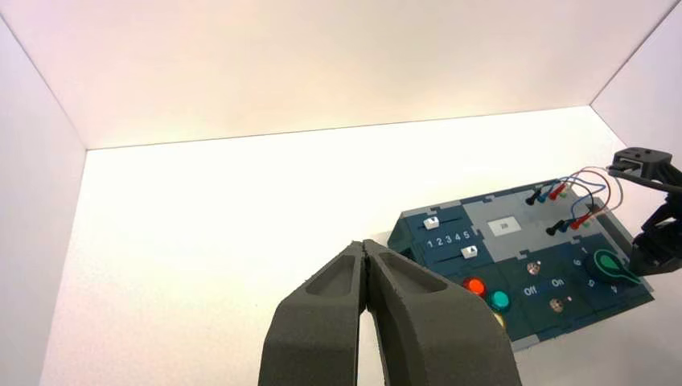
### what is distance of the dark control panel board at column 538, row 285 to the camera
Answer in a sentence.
The distance from the camera to the dark control panel board at column 538, row 285 is 18.5in.

